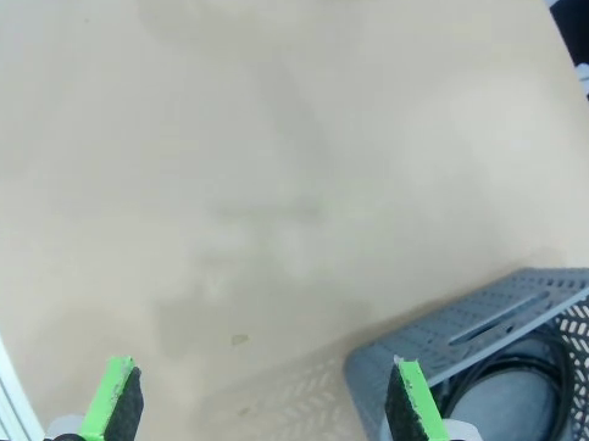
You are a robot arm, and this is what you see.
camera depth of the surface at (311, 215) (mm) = 338
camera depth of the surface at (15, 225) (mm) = 307
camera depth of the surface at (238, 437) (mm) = 323
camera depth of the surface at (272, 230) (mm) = 333
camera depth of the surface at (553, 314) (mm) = 229
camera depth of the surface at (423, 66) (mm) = 356
